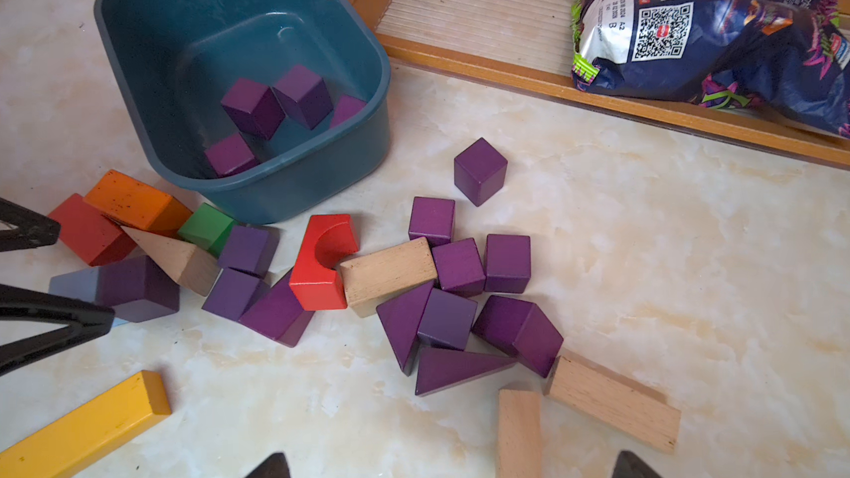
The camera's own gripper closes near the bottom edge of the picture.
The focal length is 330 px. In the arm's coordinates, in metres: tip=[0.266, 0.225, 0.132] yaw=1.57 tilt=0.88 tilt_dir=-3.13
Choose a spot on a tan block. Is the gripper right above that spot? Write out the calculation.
Tan block: pixel (389, 273)
Going straight down, the gripper lands at: (452, 455)
Offset right in the image ~ -0.040 m
Offset up in the image ~ 0.101 m
Image right, in the arm's axes = (cos(yaw), sin(yaw)) = (cos(1.57), sin(1.57)) = (0.001, 1.000)
Image up, in the arm's axes = (-sin(yaw), cos(yaw)) = (-1.000, 0.001)
Move = offset right * image right + offset up * image up = -0.040 * (0.001, 1.000) + 0.101 * (-1.000, 0.001) = (-0.101, -0.040) m
Target = tip + move = (0.266, 0.225) + (-0.101, -0.040) = (0.165, 0.185) m
Distance to move = sqrt((-0.101)**2 + (-0.040)**2) = 0.109 m
Lined up (within 0.02 m)? 0.109 >= 0.02, so no
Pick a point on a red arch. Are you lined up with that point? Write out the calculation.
Red arch: pixel (325, 283)
Going straight down, the gripper lands at: (452, 455)
Offset right in the image ~ -0.076 m
Offset up in the image ~ 0.088 m
Image right, in the arm's axes = (cos(yaw), sin(yaw)) = (cos(1.57), sin(1.57)) = (0.001, 1.000)
Image up, in the arm's axes = (-sin(yaw), cos(yaw)) = (-1.000, 0.001)
Move = offset right * image right + offset up * image up = -0.076 * (0.001, 1.000) + 0.088 * (-1.000, 0.001) = (-0.088, -0.076) m
Target = tip + move = (0.266, 0.225) + (-0.088, -0.076) = (0.178, 0.149) m
Distance to move = sqrt((-0.088)**2 + (-0.076)**2) = 0.116 m
Lined up (within 0.02 m)? 0.116 >= 0.02, so no
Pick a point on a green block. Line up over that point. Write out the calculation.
Green block: pixel (206, 227)
Going straight down, the gripper lands at: (452, 455)
Offset right in the image ~ -0.182 m
Offset up in the image ~ 0.142 m
Image right, in the arm's axes = (cos(yaw), sin(yaw)) = (cos(1.57), sin(1.57)) = (0.001, 1.000)
Image up, in the arm's axes = (-sin(yaw), cos(yaw)) = (-1.000, 0.001)
Move = offset right * image right + offset up * image up = -0.182 * (0.001, 1.000) + 0.142 * (-1.000, 0.001) = (-0.142, -0.182) m
Target = tip + move = (0.266, 0.225) + (-0.142, -0.182) = (0.124, 0.043) m
Distance to move = sqrt((-0.142)**2 + (-0.182)**2) = 0.231 m
Lined up before moving (within 0.02 m)? 0.231 >= 0.02, so no
